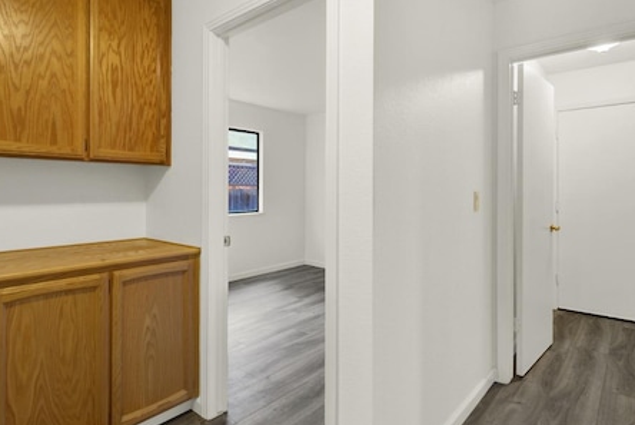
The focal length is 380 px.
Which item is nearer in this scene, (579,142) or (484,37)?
(484,37)

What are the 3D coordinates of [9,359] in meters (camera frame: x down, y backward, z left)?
(0.57, -1.38, 1.20)

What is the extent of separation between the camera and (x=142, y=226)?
2.38 metres

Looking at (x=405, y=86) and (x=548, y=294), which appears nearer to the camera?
(x=405, y=86)

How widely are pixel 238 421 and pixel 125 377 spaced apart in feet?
2.13

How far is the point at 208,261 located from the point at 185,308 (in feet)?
0.93

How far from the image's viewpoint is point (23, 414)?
4.71 feet

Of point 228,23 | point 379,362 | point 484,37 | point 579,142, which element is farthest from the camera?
point 579,142

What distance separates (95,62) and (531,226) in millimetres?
2934

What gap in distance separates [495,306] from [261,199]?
144 inches

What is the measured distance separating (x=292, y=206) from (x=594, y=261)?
12.5ft

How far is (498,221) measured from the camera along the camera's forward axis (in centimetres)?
257

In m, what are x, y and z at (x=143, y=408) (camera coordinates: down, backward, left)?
(0.96, -1.84, 0.87)

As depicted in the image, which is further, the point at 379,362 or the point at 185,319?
the point at 185,319

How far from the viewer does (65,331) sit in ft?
5.03

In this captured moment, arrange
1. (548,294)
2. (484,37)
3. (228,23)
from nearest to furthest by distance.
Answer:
1. (228,23)
2. (484,37)
3. (548,294)

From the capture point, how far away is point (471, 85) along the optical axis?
2203mm

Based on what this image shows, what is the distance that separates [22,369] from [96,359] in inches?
11.3

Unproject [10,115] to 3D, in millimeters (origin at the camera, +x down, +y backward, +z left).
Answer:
(-438, -1527, 1382)

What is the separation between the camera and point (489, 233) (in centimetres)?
255

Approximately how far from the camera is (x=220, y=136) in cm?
197

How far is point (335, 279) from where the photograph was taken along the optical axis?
1.42 metres

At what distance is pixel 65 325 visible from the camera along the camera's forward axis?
1533mm
